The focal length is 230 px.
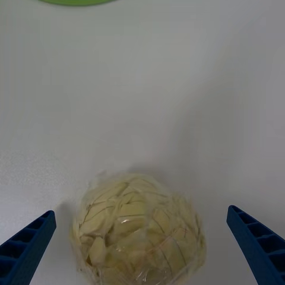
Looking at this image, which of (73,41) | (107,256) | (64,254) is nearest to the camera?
(107,256)

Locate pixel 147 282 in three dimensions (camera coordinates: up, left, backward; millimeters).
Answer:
(-59, -2, -95)

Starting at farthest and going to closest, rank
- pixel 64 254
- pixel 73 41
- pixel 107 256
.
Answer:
pixel 73 41 > pixel 64 254 > pixel 107 256

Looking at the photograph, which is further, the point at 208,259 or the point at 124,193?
the point at 208,259

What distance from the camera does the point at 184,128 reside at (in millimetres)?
164

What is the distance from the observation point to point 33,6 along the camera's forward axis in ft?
0.528

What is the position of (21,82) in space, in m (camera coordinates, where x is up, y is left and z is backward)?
(0.040, 0.079, -0.152)

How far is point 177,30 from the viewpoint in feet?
0.576

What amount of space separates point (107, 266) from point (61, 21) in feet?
0.516

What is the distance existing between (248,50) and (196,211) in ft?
0.425

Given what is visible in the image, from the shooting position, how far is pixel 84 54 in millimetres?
161

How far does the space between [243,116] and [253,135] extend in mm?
16

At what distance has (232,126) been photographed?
0.558 feet

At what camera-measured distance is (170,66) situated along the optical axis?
0.170 meters

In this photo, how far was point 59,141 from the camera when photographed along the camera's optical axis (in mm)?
150

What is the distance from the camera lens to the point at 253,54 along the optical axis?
182 mm

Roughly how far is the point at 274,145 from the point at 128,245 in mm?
135

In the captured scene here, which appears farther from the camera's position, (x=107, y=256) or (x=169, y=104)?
(x=169, y=104)

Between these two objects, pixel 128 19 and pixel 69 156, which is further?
pixel 128 19

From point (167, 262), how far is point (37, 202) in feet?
0.292

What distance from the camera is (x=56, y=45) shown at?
0.159 m

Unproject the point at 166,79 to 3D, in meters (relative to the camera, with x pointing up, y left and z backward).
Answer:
(0.045, -0.017, -0.168)

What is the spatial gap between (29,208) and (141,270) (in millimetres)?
85
